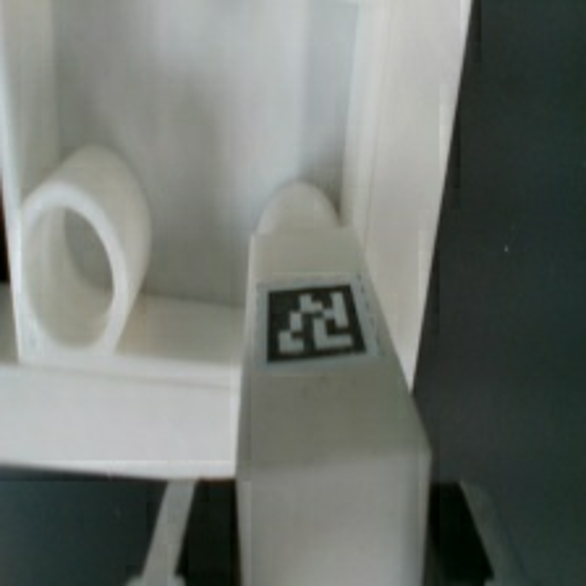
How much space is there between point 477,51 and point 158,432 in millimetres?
128

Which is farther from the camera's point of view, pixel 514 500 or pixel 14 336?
pixel 514 500

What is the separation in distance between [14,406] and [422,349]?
14.3cm

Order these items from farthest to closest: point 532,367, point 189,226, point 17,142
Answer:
1. point 532,367
2. point 189,226
3. point 17,142

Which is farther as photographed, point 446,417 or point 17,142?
point 446,417

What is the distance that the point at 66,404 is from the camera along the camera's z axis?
129 mm

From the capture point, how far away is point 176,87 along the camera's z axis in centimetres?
13.5

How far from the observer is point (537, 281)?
162 mm

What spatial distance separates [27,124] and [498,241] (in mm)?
161

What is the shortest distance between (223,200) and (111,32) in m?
0.045

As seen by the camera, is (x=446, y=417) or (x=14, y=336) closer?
(x=14, y=336)

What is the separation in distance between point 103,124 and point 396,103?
0.094m

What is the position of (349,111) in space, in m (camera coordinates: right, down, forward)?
(0.018, -0.034, 0.140)

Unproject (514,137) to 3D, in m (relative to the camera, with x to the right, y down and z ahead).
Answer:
(0.077, -0.030, 0.148)

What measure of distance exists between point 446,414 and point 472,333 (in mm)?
23

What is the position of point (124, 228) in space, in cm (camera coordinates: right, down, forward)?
(-5.3, -1.0, 12.7)

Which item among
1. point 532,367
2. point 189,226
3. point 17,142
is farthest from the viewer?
point 532,367

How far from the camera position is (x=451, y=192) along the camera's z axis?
15.1 cm

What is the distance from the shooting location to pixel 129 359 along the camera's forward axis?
0.433ft

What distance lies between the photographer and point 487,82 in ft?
0.469

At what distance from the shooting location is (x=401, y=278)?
0.414 ft

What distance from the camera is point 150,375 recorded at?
0.130 meters

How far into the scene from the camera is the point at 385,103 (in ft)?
0.375
